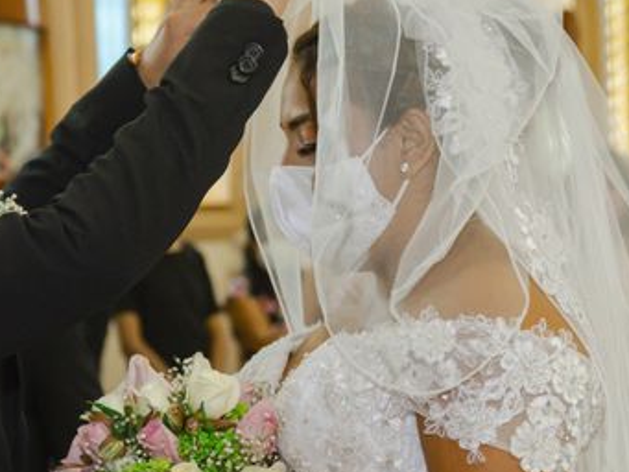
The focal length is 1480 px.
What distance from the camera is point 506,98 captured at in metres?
2.18

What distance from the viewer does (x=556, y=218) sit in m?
2.28

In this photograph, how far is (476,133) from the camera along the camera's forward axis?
7.01 ft

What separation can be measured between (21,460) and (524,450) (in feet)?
2.74

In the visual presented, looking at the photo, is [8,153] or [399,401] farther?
[8,153]

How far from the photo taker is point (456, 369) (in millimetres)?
2058

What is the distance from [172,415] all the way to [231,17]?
67 cm

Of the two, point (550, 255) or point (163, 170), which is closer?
point (163, 170)

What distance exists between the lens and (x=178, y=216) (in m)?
1.83

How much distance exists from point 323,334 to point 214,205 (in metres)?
6.85

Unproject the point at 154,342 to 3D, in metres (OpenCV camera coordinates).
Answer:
(-0.75, 0.50, 6.90)

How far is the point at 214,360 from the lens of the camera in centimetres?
730

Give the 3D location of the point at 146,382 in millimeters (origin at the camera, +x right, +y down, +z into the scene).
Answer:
(-262, 229, 2288)

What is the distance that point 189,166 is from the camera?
1816 mm

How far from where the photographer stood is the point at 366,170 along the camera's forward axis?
2180 mm

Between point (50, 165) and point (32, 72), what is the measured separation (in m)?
5.33

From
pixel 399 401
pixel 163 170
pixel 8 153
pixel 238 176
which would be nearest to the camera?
pixel 163 170

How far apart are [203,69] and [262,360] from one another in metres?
0.83

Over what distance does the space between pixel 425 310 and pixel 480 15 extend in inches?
17.7

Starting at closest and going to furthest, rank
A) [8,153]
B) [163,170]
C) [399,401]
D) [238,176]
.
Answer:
[163,170] < [399,401] < [8,153] < [238,176]

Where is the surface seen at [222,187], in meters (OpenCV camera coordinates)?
(-0.58, -0.31, 9.32)

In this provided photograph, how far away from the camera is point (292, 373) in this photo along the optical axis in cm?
235
